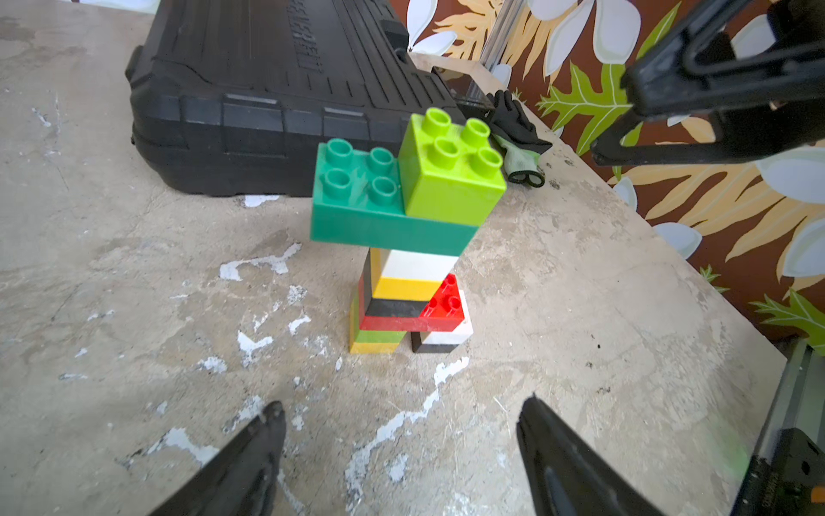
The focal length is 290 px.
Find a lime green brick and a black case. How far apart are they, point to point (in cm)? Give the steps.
Lime green brick: at (453, 185), depth ~ 9.5 cm
Black case: at (256, 79), depth ~ 22.1 cm
Offset across the image ~ 16.7 cm
Depth offset = 22.1 - 9.5 = 12.6 cm
Distance = sqrt(offset across the image**2 + depth offset**2) = sqrt(16.7**2 + 12.6**2) = 20.9 cm
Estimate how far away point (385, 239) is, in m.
0.111
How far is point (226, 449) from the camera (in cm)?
7.2
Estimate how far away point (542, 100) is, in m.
0.650
